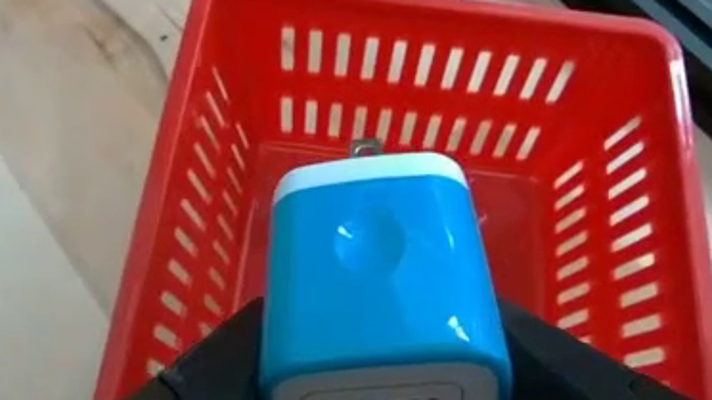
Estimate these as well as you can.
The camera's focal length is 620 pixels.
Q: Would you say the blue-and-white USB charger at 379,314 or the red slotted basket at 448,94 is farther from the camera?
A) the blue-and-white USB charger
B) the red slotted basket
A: B
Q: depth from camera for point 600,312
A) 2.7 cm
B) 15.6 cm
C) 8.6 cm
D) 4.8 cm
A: B
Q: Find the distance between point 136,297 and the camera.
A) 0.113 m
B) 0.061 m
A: A
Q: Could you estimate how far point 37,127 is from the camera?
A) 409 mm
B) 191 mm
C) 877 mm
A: B
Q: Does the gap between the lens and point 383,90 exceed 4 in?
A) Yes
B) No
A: A
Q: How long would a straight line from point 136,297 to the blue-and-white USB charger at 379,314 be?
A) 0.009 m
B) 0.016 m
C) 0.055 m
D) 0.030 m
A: C
